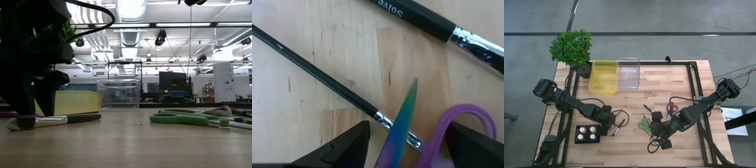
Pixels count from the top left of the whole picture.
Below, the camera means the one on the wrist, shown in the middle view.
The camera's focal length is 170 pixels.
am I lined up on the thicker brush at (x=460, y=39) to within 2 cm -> no
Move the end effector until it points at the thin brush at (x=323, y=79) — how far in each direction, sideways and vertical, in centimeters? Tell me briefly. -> Move 5.0 cm to the left and 3.1 cm up.
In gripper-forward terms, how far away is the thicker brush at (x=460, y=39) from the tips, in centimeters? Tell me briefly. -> Around 0.6 cm to go.
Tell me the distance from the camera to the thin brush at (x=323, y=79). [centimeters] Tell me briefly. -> Close to 9.9 cm.
